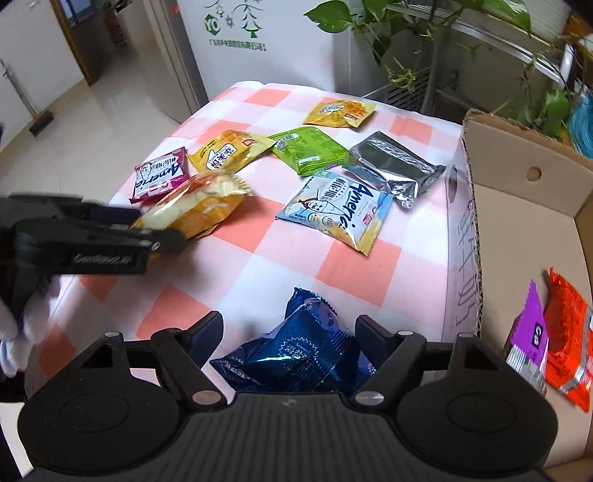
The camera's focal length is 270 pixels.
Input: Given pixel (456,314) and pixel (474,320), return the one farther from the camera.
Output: pixel (456,314)
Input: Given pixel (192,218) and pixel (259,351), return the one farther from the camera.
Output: pixel (192,218)
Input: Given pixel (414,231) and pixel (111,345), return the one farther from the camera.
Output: pixel (414,231)
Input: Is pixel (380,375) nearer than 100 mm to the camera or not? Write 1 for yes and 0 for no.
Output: 1
